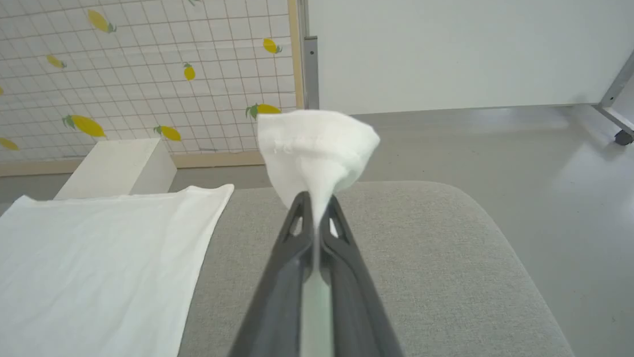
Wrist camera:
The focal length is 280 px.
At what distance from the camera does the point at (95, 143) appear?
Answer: About 90.8 cm.
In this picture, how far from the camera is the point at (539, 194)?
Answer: About 90.7 cm.
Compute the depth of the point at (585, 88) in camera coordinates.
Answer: About 105.8 cm.
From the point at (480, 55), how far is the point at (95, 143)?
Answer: About 133.7 cm.
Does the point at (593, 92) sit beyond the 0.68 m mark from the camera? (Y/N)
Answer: Y.
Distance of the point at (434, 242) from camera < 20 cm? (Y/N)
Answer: N.
